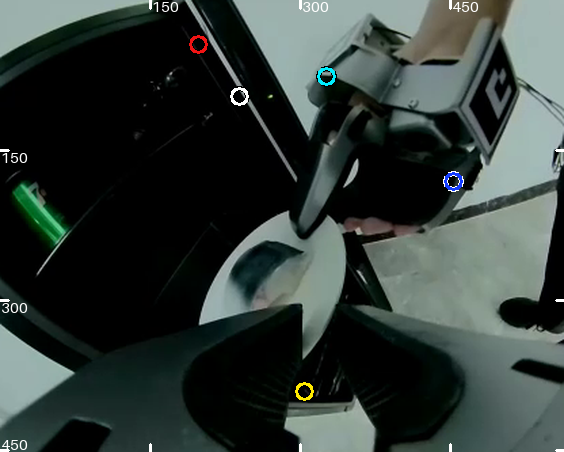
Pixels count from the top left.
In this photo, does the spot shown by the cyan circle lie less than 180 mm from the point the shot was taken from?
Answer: yes
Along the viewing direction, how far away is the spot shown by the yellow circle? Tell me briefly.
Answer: Roughly 458 mm from the viewpoint.
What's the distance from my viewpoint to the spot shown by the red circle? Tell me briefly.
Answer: 205 mm or so.
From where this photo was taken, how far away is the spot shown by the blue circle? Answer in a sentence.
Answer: Its depth is about 93 mm.
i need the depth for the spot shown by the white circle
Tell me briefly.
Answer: Roughly 253 mm.
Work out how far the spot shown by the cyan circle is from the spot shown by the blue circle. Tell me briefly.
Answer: Approximately 110 mm.
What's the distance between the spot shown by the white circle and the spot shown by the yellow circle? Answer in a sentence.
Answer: The distance is about 650 mm.
